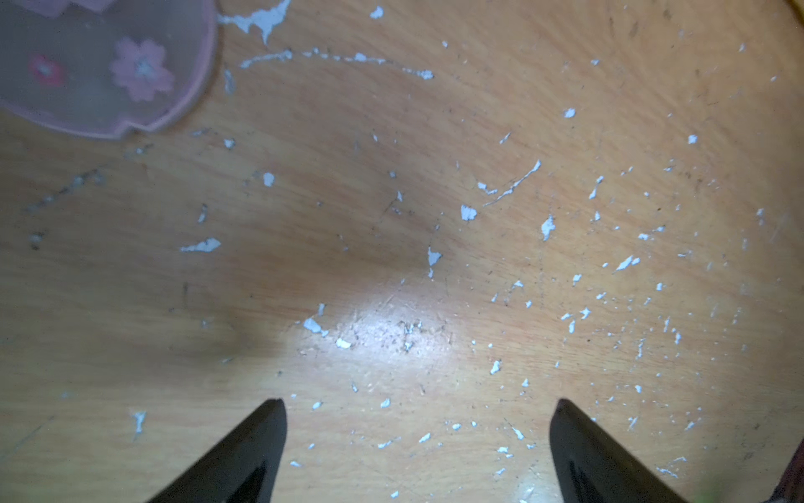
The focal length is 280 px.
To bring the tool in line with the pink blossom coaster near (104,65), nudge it left.
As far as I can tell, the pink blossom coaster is 8.1 centimetres from the camera.
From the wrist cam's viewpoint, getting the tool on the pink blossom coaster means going up.
